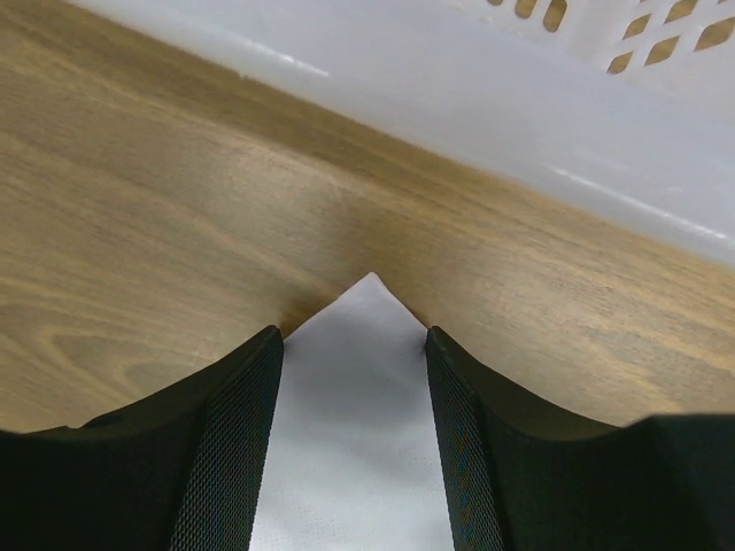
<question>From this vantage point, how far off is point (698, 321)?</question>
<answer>0.152 metres</answer>
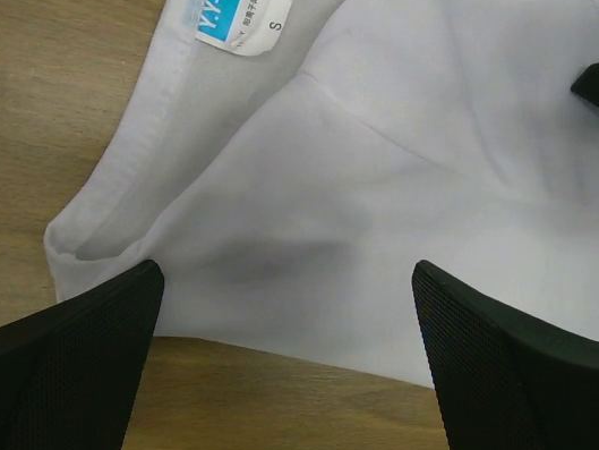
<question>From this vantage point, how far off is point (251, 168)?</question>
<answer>0.154 metres</answer>
